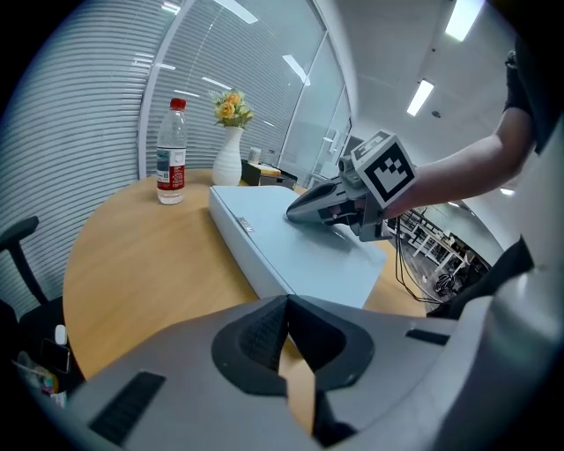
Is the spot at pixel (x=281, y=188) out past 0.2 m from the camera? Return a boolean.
True
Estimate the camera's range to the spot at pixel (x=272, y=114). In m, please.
0.831 m.
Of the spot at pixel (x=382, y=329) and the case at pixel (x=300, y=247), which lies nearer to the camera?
The spot at pixel (x=382, y=329).
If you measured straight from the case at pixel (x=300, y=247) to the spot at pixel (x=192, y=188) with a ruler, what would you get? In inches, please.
15.1 in.
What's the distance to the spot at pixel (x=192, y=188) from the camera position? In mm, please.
355 mm.
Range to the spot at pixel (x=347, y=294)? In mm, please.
128 mm.
